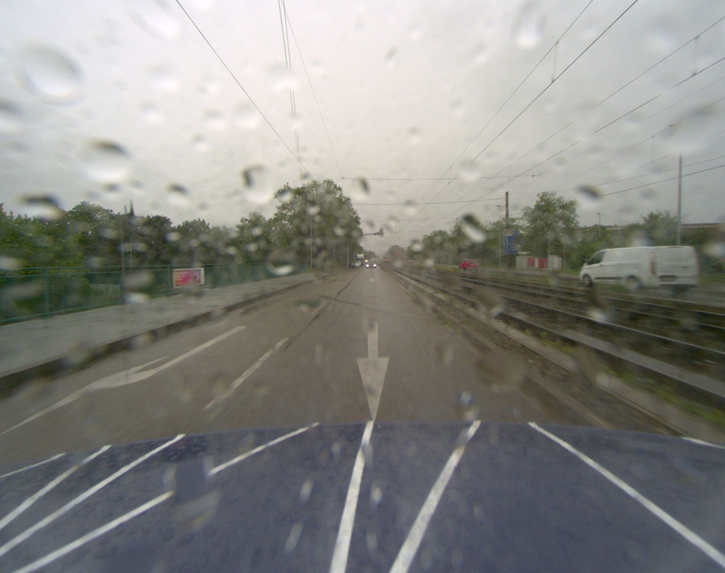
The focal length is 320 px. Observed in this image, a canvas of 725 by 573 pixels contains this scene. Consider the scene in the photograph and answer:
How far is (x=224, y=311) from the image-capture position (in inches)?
416

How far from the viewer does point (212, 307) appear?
1119 centimetres

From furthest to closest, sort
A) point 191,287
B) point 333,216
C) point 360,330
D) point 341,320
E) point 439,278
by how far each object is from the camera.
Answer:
point 333,216
point 439,278
point 191,287
point 341,320
point 360,330

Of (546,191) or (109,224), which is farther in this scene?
(109,224)

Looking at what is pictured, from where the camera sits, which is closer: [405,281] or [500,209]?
[405,281]

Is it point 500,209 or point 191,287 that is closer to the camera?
point 191,287

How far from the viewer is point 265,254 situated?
3253 centimetres

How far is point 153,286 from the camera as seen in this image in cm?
1240

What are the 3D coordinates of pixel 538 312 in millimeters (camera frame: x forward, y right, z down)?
(9074, 5126, 736)

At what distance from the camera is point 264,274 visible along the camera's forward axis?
80.1 feet

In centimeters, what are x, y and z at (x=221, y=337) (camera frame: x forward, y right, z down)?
(745, -323, 115)

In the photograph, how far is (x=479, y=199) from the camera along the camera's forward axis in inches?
1761

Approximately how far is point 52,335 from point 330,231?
43.3 m

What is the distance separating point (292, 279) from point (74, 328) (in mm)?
18396

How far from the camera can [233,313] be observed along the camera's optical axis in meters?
11.1

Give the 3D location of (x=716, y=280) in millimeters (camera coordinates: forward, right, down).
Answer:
(10882, 12602, -230)

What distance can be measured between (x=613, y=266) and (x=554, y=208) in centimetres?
4688

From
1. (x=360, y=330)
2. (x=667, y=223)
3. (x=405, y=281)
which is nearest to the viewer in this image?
(x=360, y=330)

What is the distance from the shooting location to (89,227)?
7312 centimetres

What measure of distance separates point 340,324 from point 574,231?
2409 inches

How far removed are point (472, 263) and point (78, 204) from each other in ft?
304

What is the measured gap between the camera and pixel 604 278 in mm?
14677

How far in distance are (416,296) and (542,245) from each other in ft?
171
